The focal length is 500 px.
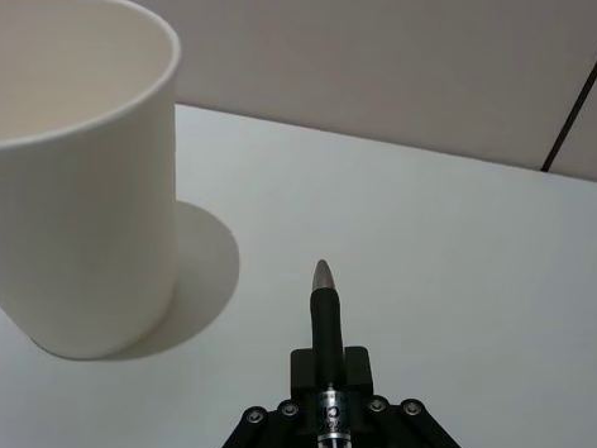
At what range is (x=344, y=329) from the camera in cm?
22.8

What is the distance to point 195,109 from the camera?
34.1cm

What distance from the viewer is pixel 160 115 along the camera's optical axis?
0.147 meters

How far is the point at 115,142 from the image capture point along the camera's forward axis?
0.447ft

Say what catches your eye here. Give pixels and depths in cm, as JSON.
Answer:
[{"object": "pen", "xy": [323, 311], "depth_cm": 17.1}]

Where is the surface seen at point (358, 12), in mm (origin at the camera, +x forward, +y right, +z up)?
(271, 33, 117)

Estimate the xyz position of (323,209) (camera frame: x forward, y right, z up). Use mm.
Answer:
(281, 14, 8)

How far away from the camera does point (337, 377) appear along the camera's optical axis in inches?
5.94

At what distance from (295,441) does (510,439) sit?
0.105 meters

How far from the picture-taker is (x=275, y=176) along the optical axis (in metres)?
0.298

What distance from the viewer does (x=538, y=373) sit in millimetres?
217

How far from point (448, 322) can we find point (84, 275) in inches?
6.27

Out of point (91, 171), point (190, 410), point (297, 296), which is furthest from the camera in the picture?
point (297, 296)

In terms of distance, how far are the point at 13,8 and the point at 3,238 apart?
0.084 meters

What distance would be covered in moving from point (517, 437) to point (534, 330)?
0.055m

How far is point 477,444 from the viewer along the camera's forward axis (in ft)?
0.638

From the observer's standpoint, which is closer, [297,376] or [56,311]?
[297,376]

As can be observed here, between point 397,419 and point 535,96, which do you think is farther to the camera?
point 535,96
